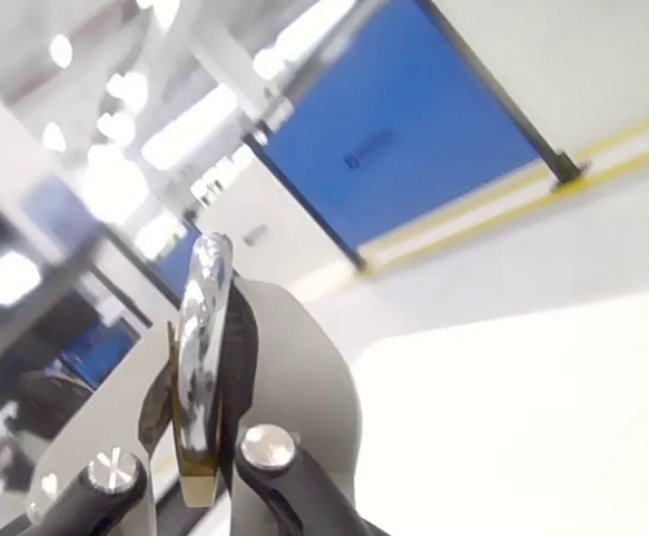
**Question:** Please report the distance between the lens and the spot at (x=69, y=28). Round it.
**Answer:** Approx. 530 centimetres

**Question:** what's the real distance the spot at (x=504, y=303) to the spot at (x=561, y=77)
Round it.
**Answer:** Approx. 87 centimetres

**Question:** Work out how far the spot at (x=504, y=303) is from the camera's viewpoint. Round it.
**Answer:** Approx. 205 centimetres

**Question:** Which of the spot at (x=629, y=57) or the spot at (x=591, y=362) is the shorter distance from the camera?
**Answer:** The spot at (x=591, y=362)

**Question:** Depth to the spot at (x=561, y=77), please. Round it.
**Answer:** Approx. 222 centimetres

**Question:** which is deeper the spot at (x=383, y=246) or the spot at (x=538, y=270)
**Answer:** The spot at (x=383, y=246)

